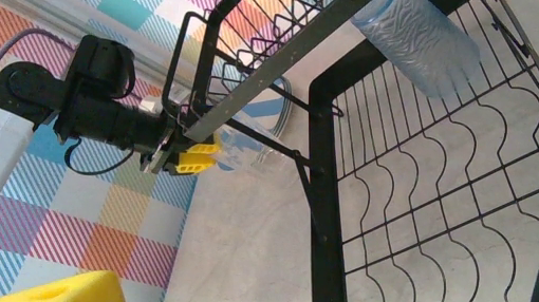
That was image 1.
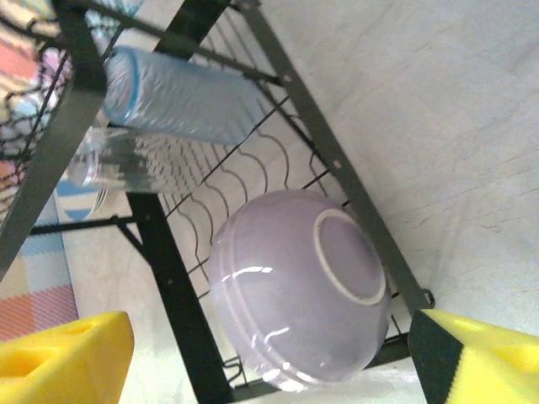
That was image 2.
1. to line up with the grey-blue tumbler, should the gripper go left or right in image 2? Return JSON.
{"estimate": "left"}
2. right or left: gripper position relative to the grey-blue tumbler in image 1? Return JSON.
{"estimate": "left"}
